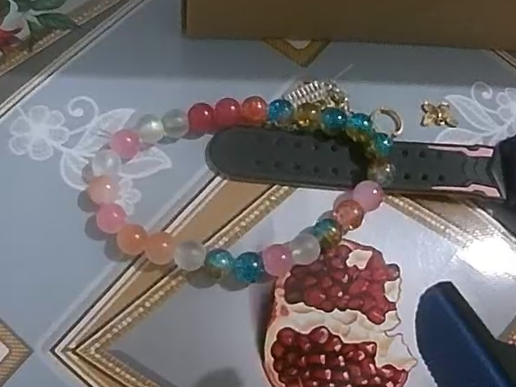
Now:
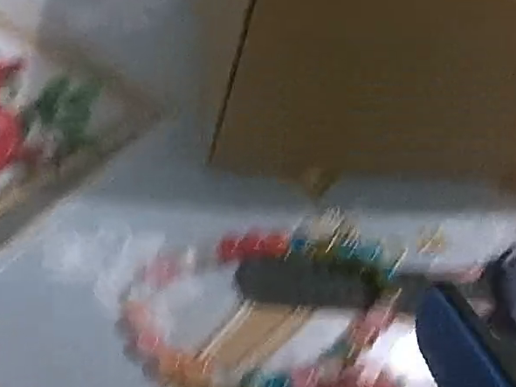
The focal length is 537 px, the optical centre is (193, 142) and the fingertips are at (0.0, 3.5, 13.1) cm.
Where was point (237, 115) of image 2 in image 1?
out of view
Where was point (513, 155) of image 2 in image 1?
out of view
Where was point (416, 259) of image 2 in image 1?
[415, 133]
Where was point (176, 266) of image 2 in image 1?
[143, 137]
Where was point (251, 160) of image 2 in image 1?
[226, 23]
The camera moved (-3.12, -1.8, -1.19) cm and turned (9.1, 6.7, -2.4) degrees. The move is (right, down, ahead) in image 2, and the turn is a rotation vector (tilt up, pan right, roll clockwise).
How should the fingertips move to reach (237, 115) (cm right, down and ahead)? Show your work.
Same point in image 1: out of view, so can't triangulate
Estimated depth ≈ 18.4 cm
Right of the camera = (x - centre x) × depth / focal length = (237 - 193) × 18.4 / 537 = 1.5 cm
Down from the camera = (y - centre y) × depth / focal length = (115 - 142) × 18.4 / 537 = -0.9 cm
From the fingertips = (right, down, depth) - fingertips = (1.5, -0.9, 18.4) - (0.0, 3.5, 13.1) = (1.5, -4.4, 5.3) cm
Would closing now pinch that exact spot? no
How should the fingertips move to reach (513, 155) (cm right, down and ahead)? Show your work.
Same point in image 1: out of view, so can't triangulate
Estimated depth ≈ 20.9 cm
Right of the camera ≈ 14.3 cm
Down from the camera ≈ 0.6 cm
From the fingertips = (right, down, depth) - fingertips = (14.3, 0.6, 20.9) - (0.0, 3.5, 13.1) = (14.3, -2.9, 7.8) cm
Would closing now pinch that exact spot? no
